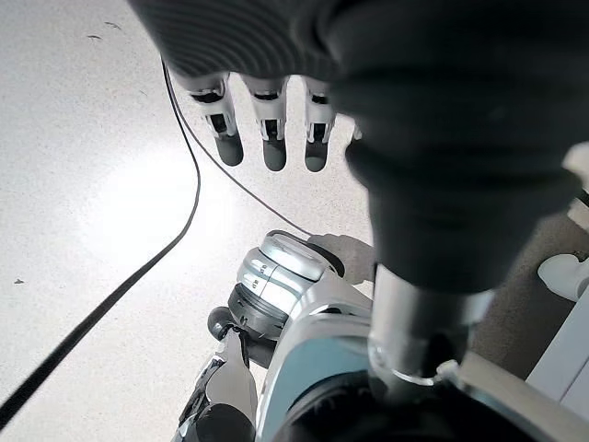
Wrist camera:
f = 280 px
<question>Distance of the spot at <156, 98> from camera < 10 inches?</question>
<answer>no</answer>
<question>Depth reading at the spot at <294, 122>, in inches?</question>
<answer>~27 inches</answer>
<question>Estimate how far from the lens the spot at <108, 62> is. Give it in inches.</question>
<answer>~24 inches</answer>
<question>Camera distance of the spot at <247, 237>, in inches?</question>
<answer>~26 inches</answer>
